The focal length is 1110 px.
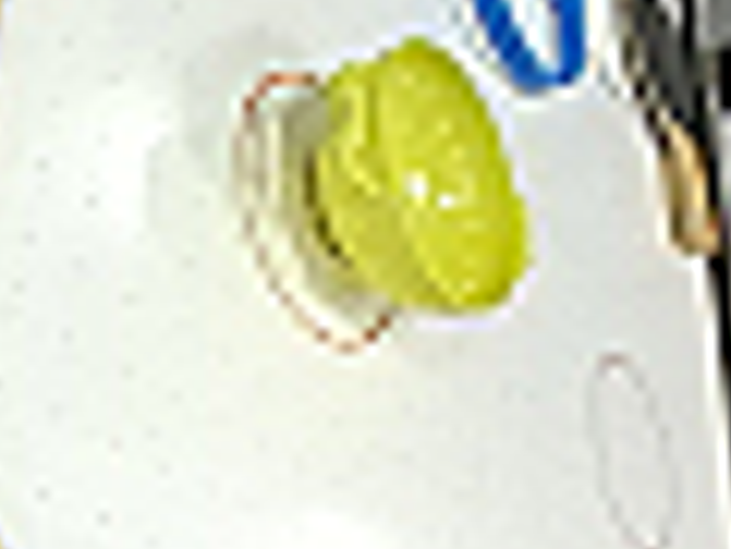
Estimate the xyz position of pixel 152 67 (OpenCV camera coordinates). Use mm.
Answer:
(-81, -79, 416)

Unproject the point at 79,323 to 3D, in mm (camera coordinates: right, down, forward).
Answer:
(-92, 16, 350)

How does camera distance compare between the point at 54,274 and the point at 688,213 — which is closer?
the point at 54,274

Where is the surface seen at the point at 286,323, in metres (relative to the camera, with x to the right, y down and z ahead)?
(-0.033, 0.020, 0.455)

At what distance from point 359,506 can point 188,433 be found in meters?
0.110

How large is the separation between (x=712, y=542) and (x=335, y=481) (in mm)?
469

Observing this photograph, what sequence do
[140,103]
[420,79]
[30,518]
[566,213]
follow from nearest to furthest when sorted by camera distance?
[30,518] < [140,103] < [420,79] < [566,213]

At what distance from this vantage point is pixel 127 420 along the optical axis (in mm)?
361

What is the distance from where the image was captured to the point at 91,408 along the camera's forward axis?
34.7cm

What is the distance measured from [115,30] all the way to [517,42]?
0.331 meters

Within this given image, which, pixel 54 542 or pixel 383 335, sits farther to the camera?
pixel 383 335

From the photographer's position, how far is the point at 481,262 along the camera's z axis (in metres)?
0.530

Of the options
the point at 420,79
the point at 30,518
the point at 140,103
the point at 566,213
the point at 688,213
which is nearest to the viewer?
the point at 30,518

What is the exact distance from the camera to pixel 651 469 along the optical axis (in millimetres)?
781

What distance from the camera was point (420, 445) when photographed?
52.7cm

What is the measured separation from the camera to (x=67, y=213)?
0.357 m

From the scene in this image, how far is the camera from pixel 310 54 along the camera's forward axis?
20.59 inches

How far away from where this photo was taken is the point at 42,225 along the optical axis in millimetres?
345

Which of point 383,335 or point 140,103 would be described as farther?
point 383,335

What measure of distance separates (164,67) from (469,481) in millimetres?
257

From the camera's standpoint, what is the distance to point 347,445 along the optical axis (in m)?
0.474

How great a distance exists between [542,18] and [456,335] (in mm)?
310

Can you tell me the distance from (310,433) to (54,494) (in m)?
0.146
